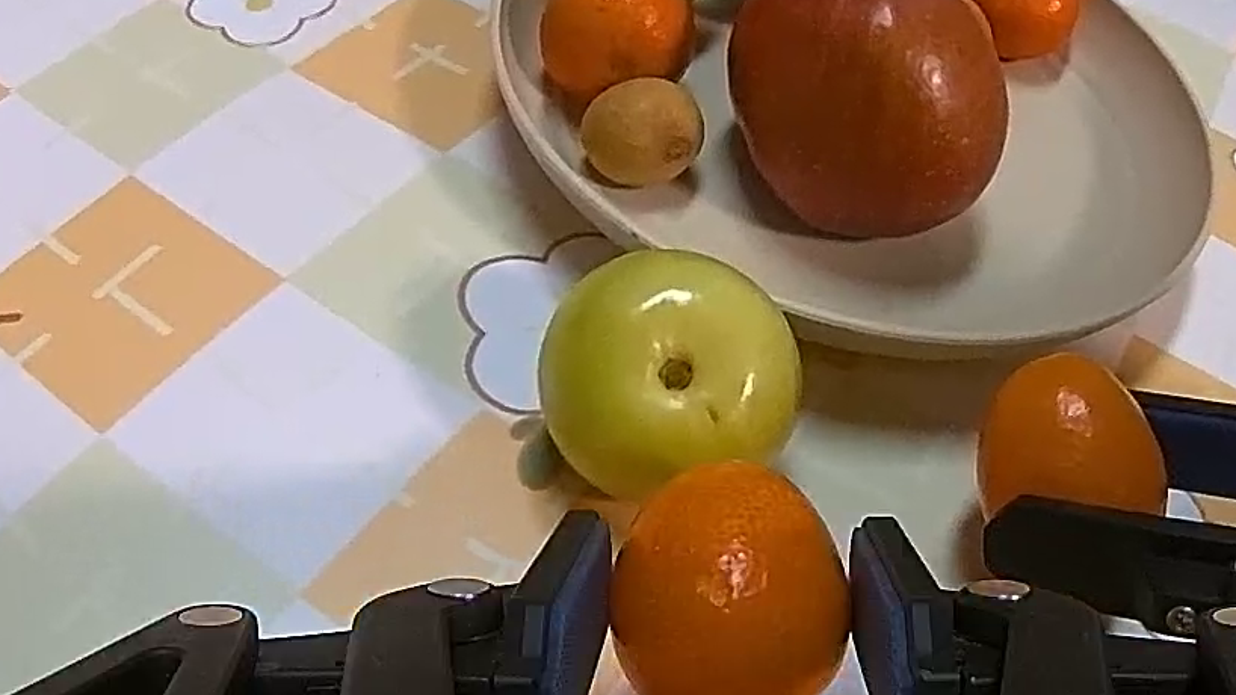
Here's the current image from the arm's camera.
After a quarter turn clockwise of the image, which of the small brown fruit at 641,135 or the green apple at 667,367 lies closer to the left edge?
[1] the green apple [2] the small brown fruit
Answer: [1]
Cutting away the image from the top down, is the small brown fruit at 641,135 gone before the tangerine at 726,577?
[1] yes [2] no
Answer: [1]
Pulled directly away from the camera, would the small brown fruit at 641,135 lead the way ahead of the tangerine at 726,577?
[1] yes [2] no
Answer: [1]
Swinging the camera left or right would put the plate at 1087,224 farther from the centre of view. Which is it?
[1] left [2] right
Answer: [1]
